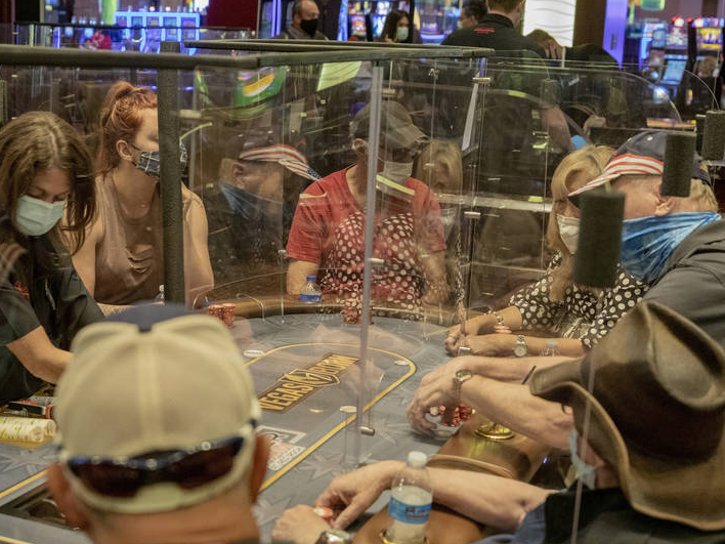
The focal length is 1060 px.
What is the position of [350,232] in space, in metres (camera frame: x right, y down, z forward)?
(-0.03, -0.10, 2.68)

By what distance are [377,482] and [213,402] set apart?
101cm

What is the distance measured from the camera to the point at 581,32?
7187mm

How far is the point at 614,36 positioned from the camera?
24.4 feet

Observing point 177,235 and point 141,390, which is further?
point 177,235

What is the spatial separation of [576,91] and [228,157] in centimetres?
144

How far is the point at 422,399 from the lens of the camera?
2444 millimetres

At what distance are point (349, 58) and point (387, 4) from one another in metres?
16.4

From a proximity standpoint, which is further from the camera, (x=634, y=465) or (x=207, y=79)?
(x=207, y=79)

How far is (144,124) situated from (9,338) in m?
0.69

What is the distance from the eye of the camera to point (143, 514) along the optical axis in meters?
1.03

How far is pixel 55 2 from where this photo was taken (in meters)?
13.4

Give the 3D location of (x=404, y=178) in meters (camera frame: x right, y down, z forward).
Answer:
(0.11, -0.25, 2.83)

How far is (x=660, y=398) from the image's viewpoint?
1.49 metres

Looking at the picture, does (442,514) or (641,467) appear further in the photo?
(442,514)

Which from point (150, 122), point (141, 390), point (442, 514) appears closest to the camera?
point (141, 390)

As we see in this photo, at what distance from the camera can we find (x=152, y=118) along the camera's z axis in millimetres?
2711

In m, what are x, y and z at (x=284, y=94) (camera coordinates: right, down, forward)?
(-0.19, -0.42, 2.49)

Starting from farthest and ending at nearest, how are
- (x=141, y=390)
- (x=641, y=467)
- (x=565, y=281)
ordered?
(x=565, y=281) > (x=641, y=467) > (x=141, y=390)

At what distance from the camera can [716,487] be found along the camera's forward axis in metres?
1.50

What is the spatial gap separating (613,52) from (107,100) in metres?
5.60

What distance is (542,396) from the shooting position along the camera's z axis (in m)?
1.70

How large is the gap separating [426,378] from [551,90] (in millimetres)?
1421
